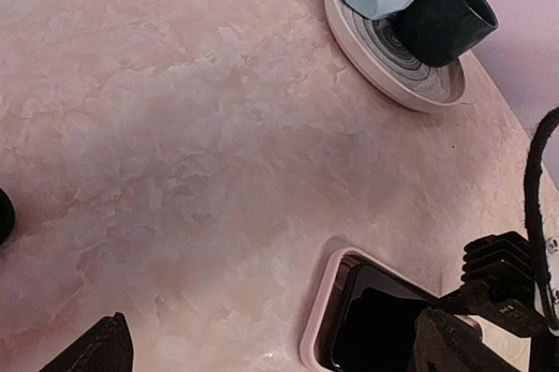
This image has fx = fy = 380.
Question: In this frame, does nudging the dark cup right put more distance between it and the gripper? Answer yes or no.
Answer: Yes.

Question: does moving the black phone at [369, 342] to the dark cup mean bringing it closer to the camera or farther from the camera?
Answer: Farther.

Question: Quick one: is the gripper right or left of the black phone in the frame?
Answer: Left.

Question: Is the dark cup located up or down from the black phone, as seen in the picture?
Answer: Up.

